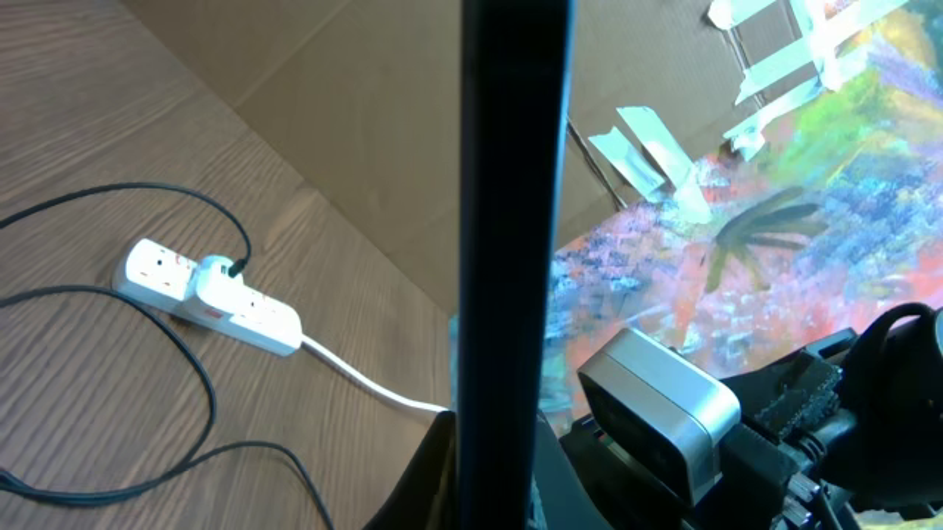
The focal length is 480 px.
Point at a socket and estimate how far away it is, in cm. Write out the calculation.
Position in the image: (187, 287)
Opposite edges: (125, 257), (300, 324)
Apparent size = √((300 − 125)² + (324 − 257)²) = 187 px
True size ≈ 20.3 cm
Depth = focal length × true size / apparent size = 480 × 20.3 / 187 = 52.1 cm
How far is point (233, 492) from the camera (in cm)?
43.6
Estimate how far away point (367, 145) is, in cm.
86.7
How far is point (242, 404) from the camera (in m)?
0.50
